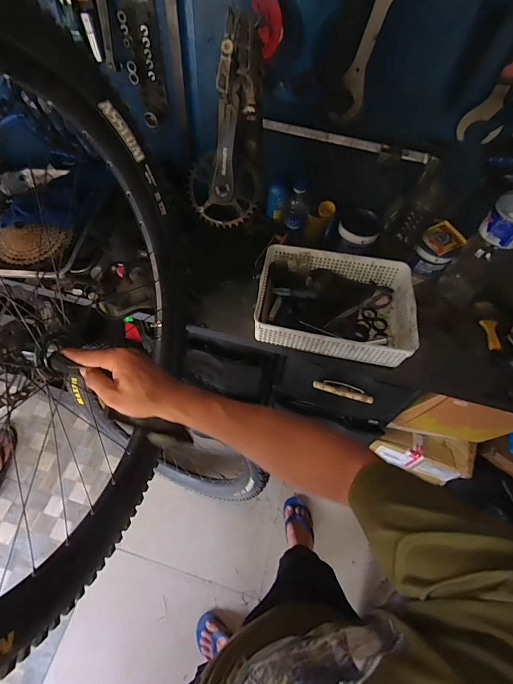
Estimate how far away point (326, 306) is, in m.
0.75
